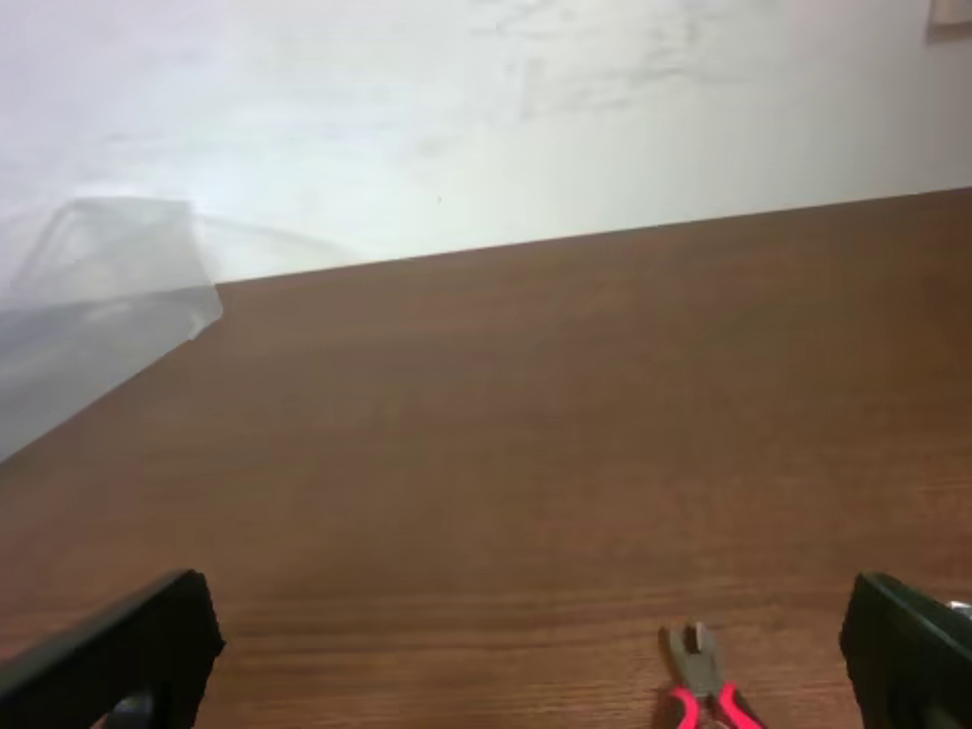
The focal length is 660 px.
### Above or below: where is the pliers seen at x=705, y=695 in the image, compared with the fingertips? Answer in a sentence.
The pliers seen at x=705, y=695 appears below the fingertips in the image.

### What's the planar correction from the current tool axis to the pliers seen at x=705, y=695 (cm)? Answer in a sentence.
Relative to where the gripper currently aims, the pliers seen at x=705, y=695 lie 7 cm right and 14 cm down.

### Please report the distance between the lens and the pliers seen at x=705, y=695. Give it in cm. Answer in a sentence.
The range from the camera to the pliers seen at x=705, y=695 is 24 cm.

